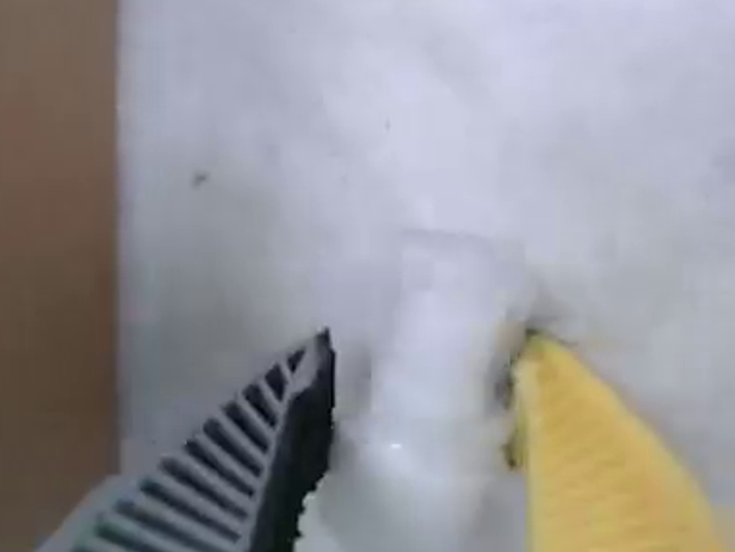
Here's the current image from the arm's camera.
The spot at pixel 356,445 sits 12.0 centimetres from the camera.
The spot at pixel 670,352 sits 12.2 centimetres from the camera.
The spot at pixel 260,145 sits 12.7 centimetres from the camera.
The spot at pixel 97,451 sits 15.8 centimetres from the camera.
The spot at pixel 503,420 sits 11.9 centimetres from the camera.
